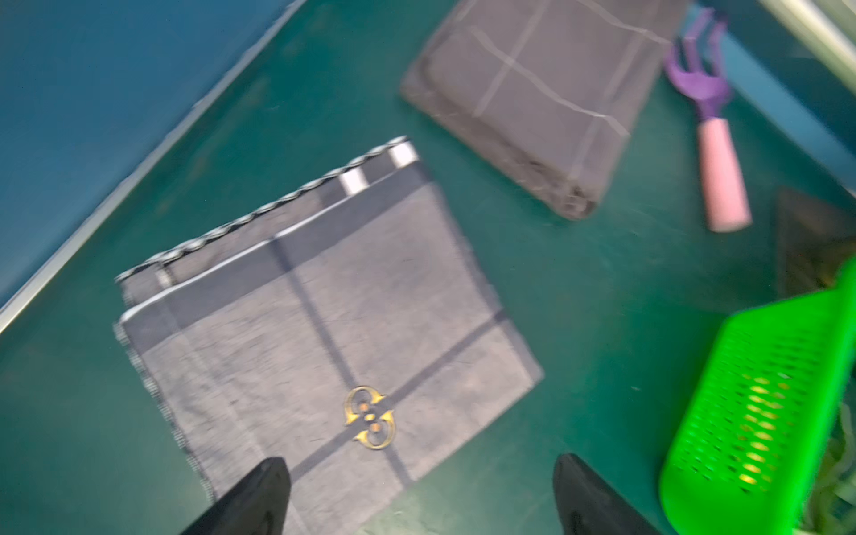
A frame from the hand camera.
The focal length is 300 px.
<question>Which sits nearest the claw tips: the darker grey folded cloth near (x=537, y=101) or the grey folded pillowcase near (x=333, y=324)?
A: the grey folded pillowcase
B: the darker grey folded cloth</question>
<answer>A: the grey folded pillowcase</answer>
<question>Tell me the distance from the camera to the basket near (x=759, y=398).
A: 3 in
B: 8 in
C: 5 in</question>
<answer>B: 8 in</answer>
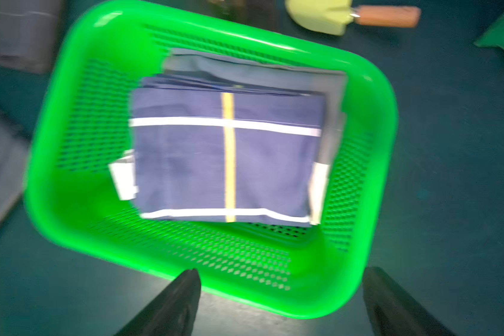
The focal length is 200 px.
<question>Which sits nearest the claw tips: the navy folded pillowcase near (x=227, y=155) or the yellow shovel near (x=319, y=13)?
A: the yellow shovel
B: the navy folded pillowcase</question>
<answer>B: the navy folded pillowcase</answer>
